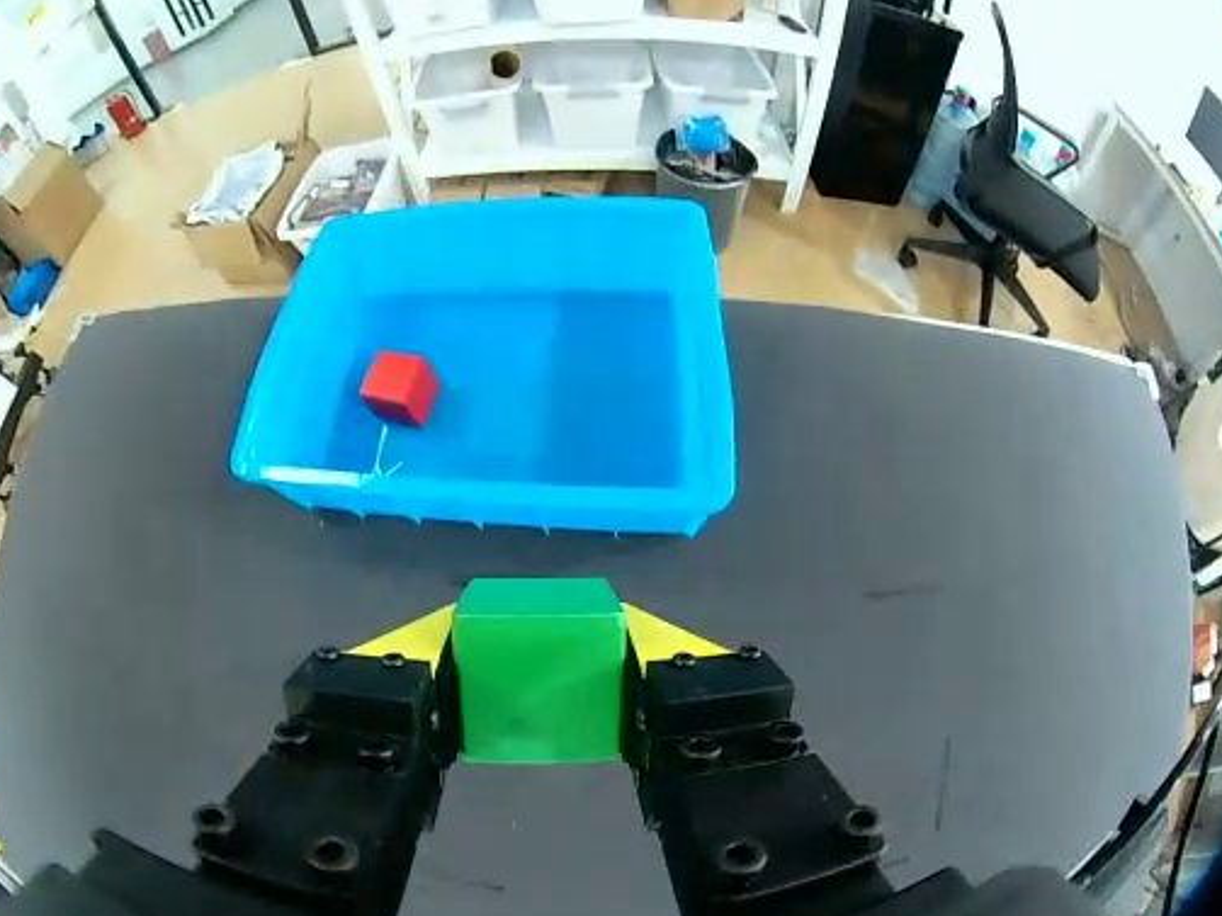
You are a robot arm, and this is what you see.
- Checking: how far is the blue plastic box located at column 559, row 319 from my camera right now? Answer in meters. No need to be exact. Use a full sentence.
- Looking through the camera, the blue plastic box located at column 559, row 319 is about 0.30 meters away.
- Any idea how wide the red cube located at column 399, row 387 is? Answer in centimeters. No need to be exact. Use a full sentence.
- The red cube located at column 399, row 387 is roughly 4 centimeters across.
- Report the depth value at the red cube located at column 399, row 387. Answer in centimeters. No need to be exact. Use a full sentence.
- From where the picture was taken, the red cube located at column 399, row 387 is about 26 centimeters away.
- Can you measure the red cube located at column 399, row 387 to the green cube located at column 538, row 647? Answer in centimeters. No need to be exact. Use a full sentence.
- A straight line from the red cube located at column 399, row 387 to the green cube located at column 538, row 647 would be 20 centimeters long.
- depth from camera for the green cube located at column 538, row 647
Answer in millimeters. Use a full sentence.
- Looking through the camera, the green cube located at column 538, row 647 is about 91 millimeters away.
